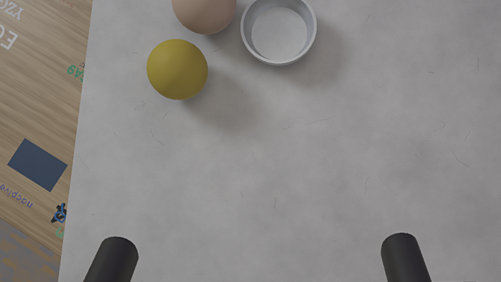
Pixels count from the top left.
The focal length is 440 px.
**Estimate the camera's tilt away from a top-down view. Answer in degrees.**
About 11 deg

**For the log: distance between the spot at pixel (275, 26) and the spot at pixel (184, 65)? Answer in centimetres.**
About 10.7 cm

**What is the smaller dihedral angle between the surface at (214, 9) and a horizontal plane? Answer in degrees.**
About 49 deg

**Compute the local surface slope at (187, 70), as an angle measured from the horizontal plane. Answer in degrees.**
About 37 deg

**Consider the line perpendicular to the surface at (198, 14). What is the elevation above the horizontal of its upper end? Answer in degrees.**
About 42 deg

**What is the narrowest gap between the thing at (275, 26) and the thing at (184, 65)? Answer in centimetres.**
About 4.0 cm

